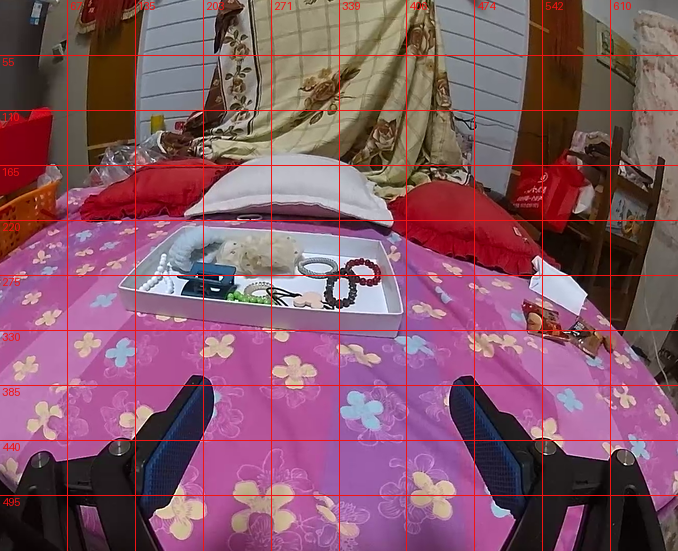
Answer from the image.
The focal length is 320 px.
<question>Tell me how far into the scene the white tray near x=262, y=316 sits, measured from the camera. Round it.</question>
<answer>approximately 33cm</answer>
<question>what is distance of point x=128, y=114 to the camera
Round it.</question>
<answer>approximately 113cm</answer>
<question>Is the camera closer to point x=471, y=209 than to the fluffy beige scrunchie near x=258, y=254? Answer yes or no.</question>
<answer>no</answer>
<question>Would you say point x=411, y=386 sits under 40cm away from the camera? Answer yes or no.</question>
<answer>yes</answer>
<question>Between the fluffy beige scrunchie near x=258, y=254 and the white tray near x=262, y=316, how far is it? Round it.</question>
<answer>approximately 11cm</answer>
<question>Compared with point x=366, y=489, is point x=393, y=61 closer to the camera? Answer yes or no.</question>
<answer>no</answer>
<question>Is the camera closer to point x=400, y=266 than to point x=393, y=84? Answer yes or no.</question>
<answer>yes</answer>
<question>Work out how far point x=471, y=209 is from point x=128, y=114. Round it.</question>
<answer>approximately 151cm</answer>
